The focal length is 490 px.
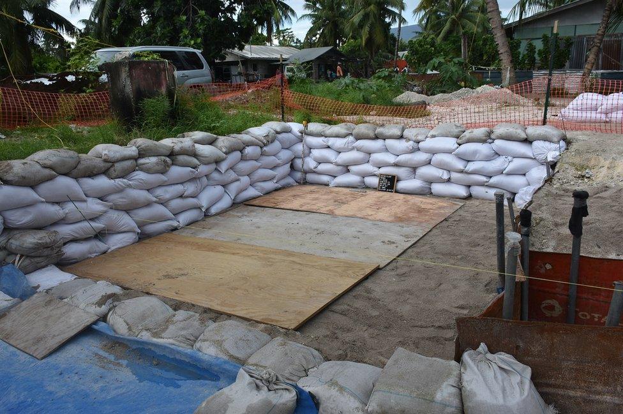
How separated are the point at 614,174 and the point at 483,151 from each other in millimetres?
1338

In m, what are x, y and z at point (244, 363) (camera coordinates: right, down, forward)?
(-0.32, 0.74, 2.30)

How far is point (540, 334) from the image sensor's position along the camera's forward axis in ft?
5.98

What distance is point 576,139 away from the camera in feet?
18.4

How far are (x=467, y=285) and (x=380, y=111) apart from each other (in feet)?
19.6

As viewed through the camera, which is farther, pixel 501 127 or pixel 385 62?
pixel 385 62

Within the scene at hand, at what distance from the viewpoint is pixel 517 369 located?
70.4 inches

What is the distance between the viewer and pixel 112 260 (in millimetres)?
4156

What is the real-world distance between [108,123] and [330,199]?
2831 millimetres

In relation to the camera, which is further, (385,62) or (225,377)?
(385,62)

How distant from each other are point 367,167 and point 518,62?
13844 millimetres

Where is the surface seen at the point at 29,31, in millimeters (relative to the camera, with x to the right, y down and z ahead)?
(-10254, -6387, 17656)

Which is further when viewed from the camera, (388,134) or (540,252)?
(388,134)

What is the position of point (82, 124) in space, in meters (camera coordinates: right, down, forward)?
(-2.87, -1.04, 6.08)

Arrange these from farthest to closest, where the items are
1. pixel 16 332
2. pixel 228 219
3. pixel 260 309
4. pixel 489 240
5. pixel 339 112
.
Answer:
1. pixel 339 112
2. pixel 228 219
3. pixel 489 240
4. pixel 260 309
5. pixel 16 332

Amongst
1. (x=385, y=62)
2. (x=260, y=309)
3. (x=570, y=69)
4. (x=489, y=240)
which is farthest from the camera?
(x=385, y=62)

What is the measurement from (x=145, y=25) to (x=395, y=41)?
24.9 meters

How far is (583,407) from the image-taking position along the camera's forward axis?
1.79 meters

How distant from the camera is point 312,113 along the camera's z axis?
300 inches

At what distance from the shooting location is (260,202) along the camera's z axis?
19.9 feet

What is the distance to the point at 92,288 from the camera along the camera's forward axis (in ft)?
10.5

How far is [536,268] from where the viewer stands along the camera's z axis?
290 centimetres

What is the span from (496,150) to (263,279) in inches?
134
